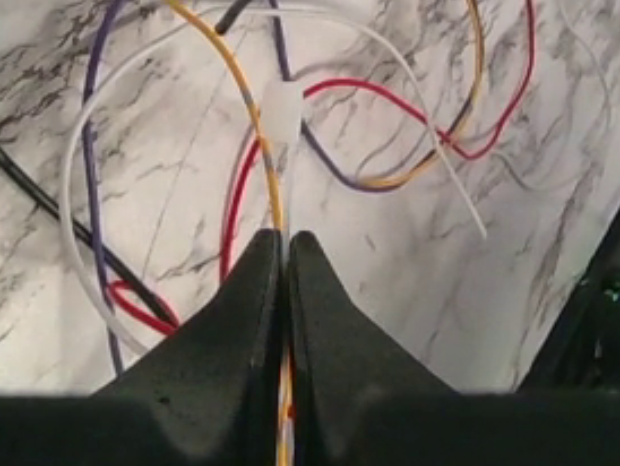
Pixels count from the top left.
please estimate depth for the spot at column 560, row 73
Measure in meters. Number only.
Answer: 0.399
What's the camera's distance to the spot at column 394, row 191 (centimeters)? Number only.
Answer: 29.5
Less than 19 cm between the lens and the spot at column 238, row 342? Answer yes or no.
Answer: yes
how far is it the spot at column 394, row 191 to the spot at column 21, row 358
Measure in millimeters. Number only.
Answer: 147
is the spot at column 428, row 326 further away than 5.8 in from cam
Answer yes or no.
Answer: yes
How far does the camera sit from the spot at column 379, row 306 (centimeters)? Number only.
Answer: 30.2
